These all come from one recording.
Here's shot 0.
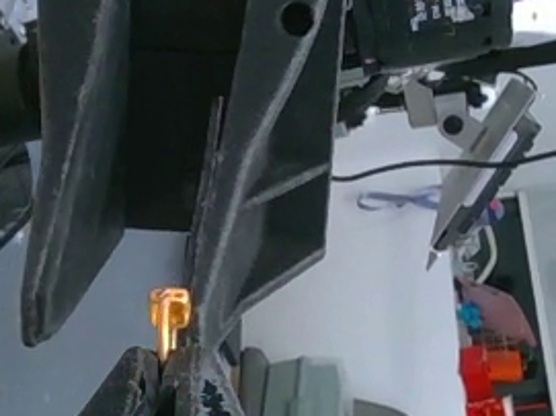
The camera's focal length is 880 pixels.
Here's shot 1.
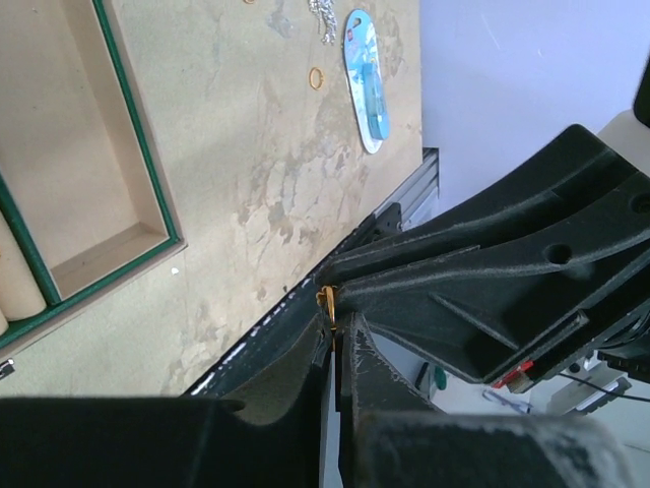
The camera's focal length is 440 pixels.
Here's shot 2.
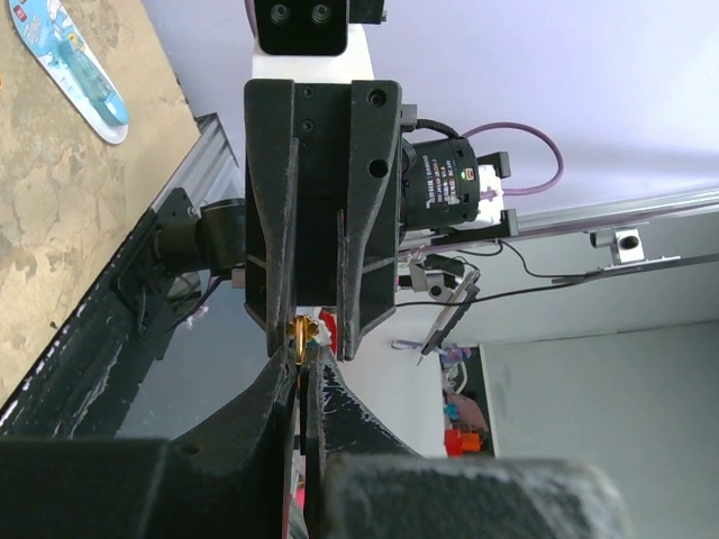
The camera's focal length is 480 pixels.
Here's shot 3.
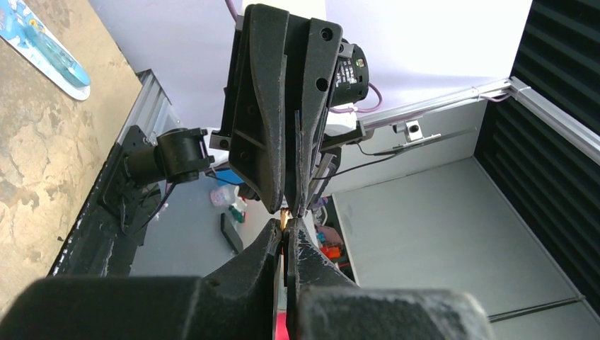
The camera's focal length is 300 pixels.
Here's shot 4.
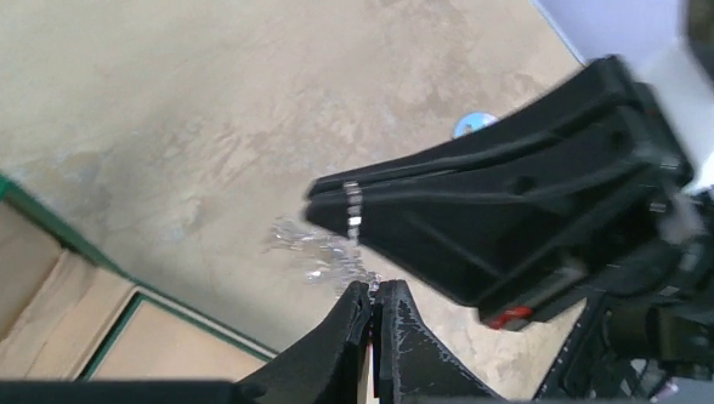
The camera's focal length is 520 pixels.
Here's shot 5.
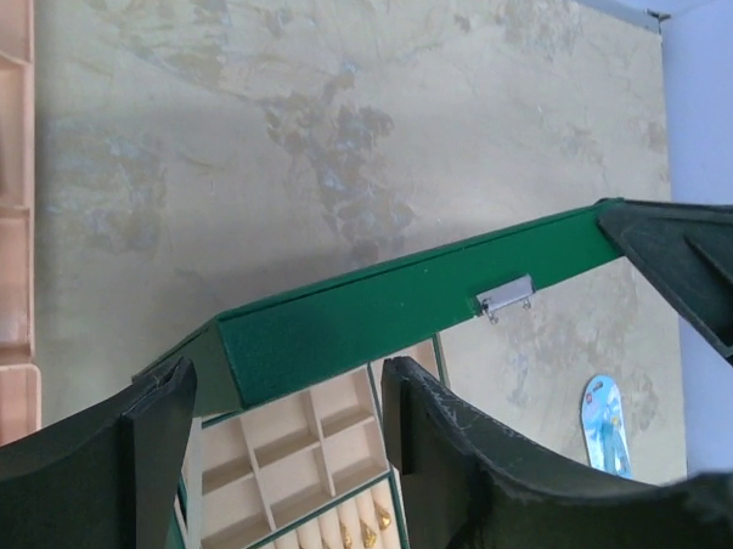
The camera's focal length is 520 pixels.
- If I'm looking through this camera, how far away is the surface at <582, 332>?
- 63.2 cm.
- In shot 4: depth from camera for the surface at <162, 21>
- About 44.2 cm.
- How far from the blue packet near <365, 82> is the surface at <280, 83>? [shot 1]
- My estimate is 15.9 cm.
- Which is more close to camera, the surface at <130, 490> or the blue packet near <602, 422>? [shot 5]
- Closer: the surface at <130, 490>
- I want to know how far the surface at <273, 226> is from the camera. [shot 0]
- I'd say 22.7 cm.
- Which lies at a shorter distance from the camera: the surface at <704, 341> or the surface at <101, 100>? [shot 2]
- It looks like the surface at <101, 100> is nearer.
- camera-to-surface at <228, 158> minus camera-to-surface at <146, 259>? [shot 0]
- Depth difference is -67.2 cm.
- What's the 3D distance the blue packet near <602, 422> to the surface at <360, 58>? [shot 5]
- The distance is about 49.8 cm.
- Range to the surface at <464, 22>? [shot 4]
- 57.4 cm.
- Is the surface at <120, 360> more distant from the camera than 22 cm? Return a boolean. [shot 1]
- True
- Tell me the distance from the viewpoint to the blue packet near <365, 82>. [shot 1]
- It's roughly 51.9 cm from the lens.
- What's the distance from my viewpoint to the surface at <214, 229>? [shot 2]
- 51.7 cm or so.
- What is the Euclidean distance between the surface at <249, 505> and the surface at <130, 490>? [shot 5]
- ~26.5 cm
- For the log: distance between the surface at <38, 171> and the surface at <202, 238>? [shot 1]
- Roughly 15.4 cm in a straight line.
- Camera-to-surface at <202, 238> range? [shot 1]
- Around 34.5 cm.
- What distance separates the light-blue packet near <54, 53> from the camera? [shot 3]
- Around 41.6 cm.
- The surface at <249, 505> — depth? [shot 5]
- Around 32.9 cm.
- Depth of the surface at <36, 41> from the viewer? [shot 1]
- 19.1 cm or so.
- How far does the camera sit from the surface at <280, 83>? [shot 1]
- It's roughly 39.6 cm from the lens.
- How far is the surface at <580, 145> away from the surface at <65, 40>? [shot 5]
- Roughly 55.3 cm.
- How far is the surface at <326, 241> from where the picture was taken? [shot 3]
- About 310.0 cm.
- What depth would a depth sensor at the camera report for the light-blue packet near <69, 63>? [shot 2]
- That's 46.7 cm.
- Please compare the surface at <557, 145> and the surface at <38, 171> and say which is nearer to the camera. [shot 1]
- Closer: the surface at <557, 145>
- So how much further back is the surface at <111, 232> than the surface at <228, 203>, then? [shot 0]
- About 4.7 cm.
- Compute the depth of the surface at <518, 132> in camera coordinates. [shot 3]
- Roughly 292.3 cm from the viewpoint.
